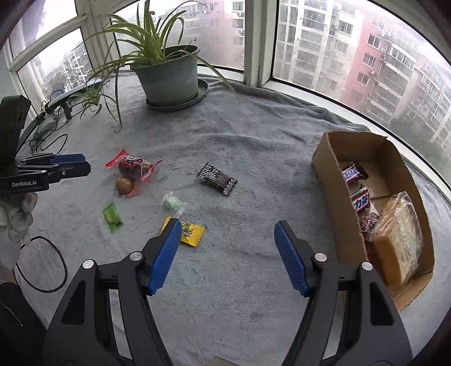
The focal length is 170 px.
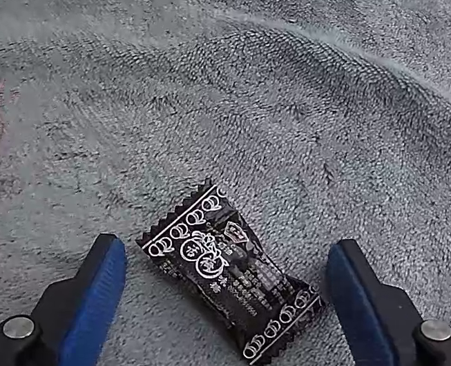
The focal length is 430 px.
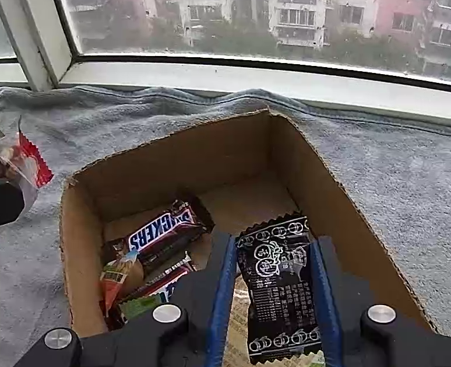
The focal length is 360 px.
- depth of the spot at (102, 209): 26.9 cm
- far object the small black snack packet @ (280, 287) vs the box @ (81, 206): The box
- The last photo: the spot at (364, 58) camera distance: 32.6 cm
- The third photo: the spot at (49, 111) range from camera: 39.1 cm
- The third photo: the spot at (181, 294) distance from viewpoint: 9.1 cm
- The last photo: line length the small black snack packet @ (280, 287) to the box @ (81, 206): 18.3 cm
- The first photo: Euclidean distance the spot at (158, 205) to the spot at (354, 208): 23.4 cm
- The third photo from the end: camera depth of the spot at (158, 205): 21.8 cm
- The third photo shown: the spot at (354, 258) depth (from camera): 20.6 cm
